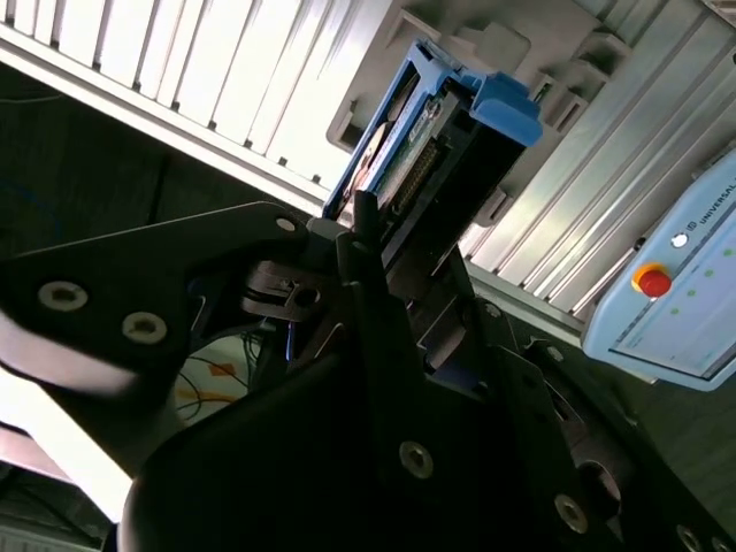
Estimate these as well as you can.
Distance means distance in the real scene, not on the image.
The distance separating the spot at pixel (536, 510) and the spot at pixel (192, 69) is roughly 48 cm.
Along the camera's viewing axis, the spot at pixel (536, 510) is 7 cm out.
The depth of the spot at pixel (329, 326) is 10 cm.
